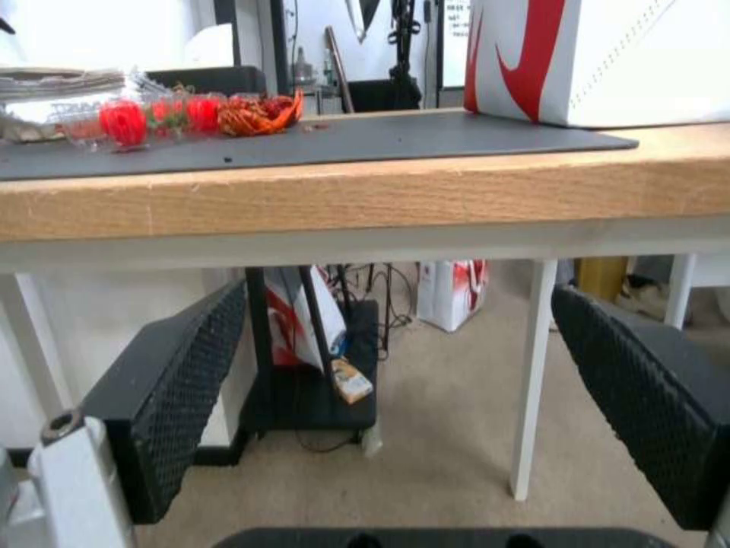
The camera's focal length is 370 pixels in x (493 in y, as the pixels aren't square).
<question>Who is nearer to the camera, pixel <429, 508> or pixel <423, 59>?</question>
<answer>pixel <429, 508></answer>
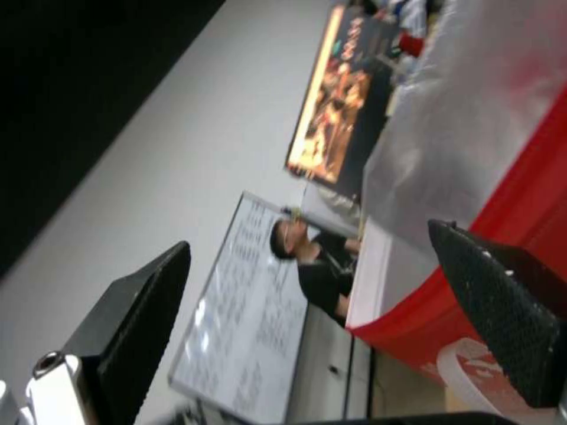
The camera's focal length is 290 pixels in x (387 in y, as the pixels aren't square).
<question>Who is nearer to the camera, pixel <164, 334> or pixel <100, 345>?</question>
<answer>pixel <100, 345></answer>
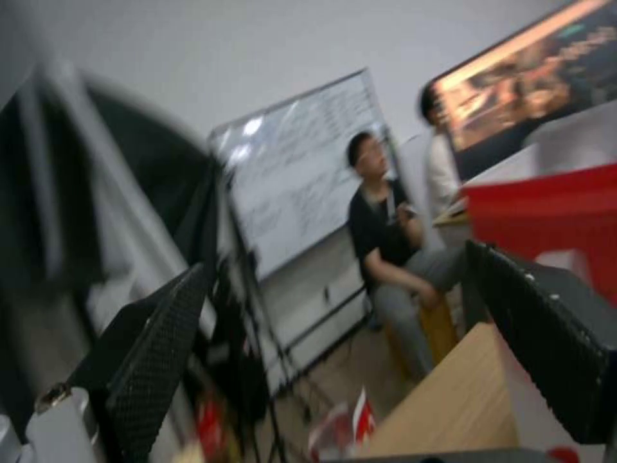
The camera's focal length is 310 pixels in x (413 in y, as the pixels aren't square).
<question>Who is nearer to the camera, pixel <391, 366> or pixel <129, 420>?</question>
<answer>pixel <129, 420></answer>
